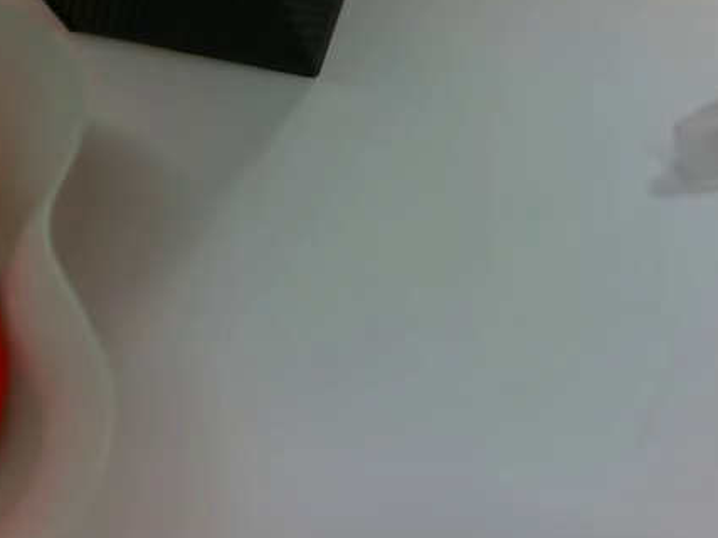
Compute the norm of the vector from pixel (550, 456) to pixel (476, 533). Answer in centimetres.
The distance is about 2.2 cm.
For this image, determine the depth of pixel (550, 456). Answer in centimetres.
The depth is 21.5 cm.
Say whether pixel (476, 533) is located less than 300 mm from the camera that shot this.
Yep.
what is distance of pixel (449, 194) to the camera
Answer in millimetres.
About 238 mm from the camera.
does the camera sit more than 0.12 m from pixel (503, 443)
Yep.
